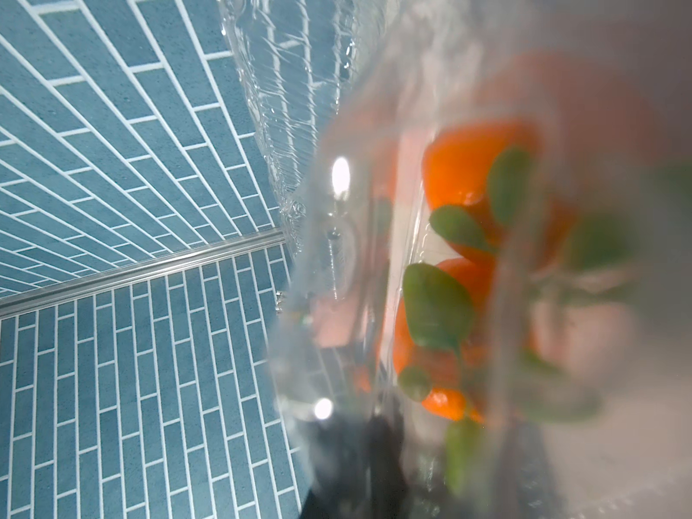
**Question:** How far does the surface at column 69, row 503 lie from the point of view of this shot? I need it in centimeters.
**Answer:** Maybe 58.3 centimeters.

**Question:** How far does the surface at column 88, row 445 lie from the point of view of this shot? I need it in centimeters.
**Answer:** Maybe 61.6 centimeters.

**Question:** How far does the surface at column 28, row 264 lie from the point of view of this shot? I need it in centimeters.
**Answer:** Maybe 59.2 centimeters.

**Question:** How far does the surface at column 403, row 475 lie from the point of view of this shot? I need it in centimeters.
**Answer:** Maybe 5.9 centimeters.

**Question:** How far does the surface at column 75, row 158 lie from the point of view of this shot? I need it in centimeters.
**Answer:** Maybe 41.7 centimeters.

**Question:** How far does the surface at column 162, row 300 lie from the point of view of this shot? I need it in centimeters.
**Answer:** Maybe 71.3 centimeters.

